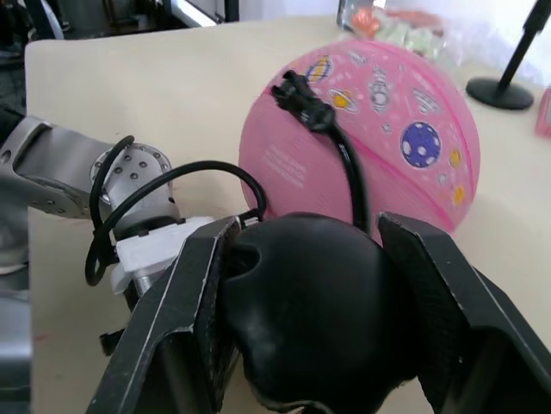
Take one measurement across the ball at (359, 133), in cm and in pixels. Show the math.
Real size ≈ 14.7 cm
Endpoints: (245, 122), (478, 145)
Size in the image = sqrt((478 - 245)^2 + (145 - 122)^2) = 234 px
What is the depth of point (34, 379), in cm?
21.5
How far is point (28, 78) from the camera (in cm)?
53.0
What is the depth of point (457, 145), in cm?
18.9
